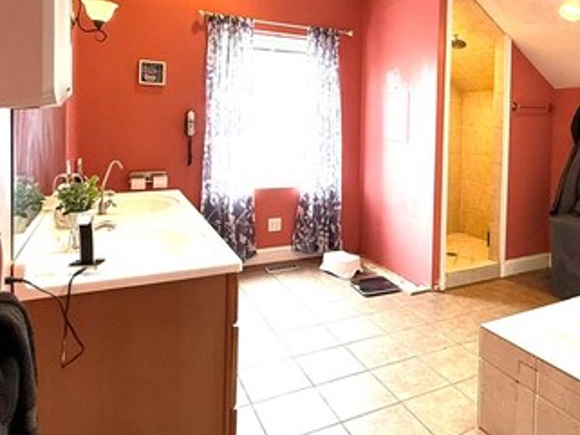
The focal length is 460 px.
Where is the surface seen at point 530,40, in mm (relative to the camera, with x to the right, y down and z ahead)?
(1860, -1362, 3153)

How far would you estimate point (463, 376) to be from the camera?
2468mm

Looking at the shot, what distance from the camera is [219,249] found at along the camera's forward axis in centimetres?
175

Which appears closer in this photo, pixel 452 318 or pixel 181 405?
pixel 181 405

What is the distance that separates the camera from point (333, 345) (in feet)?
9.47

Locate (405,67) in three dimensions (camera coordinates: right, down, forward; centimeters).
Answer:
(93, -120, 348)

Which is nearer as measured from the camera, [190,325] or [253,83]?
[190,325]

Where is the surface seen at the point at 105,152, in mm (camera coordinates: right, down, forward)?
(-1300, -519, 3735)

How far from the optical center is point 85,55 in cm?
355

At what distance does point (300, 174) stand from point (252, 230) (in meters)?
0.63

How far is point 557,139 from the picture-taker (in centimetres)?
362

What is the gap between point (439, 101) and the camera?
316cm

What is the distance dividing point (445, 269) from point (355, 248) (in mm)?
1103

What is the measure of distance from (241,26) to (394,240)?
85.9 inches

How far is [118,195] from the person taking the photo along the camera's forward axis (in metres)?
3.18

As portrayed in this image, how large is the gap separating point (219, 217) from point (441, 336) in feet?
6.57

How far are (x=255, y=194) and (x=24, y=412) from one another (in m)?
3.22

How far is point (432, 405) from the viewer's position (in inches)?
89.6

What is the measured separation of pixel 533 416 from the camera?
1.79 metres

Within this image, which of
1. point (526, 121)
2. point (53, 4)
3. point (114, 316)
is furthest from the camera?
point (526, 121)

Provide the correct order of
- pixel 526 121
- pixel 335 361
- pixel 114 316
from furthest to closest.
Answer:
pixel 526 121 → pixel 335 361 → pixel 114 316

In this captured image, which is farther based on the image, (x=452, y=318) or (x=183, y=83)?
(x=183, y=83)

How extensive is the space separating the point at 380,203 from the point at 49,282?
2991 mm
